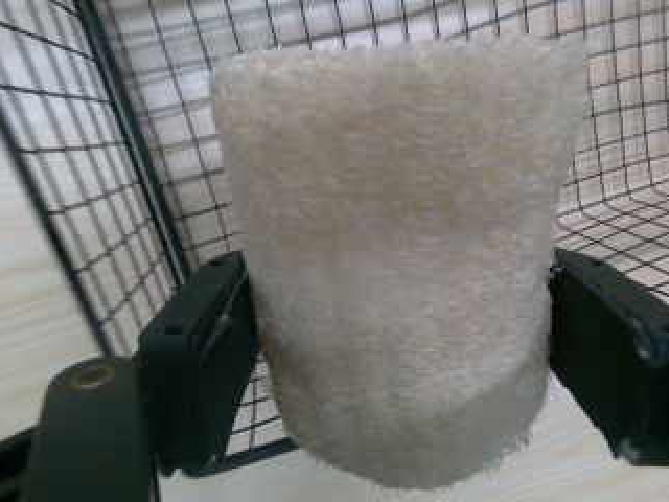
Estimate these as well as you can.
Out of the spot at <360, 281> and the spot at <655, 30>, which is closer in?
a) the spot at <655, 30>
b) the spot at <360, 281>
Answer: b
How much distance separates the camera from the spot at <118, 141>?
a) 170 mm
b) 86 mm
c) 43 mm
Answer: a
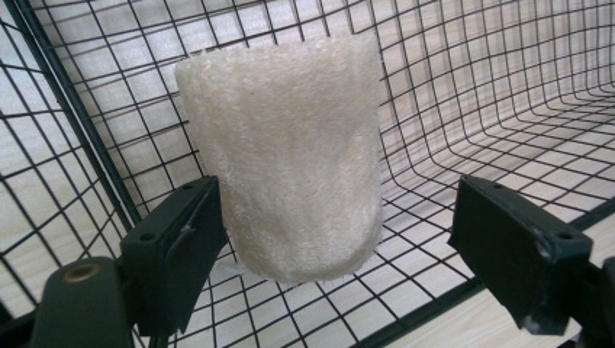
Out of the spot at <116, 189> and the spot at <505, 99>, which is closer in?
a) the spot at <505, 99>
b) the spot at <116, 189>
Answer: b
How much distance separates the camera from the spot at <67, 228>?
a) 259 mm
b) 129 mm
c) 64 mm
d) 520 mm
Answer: b
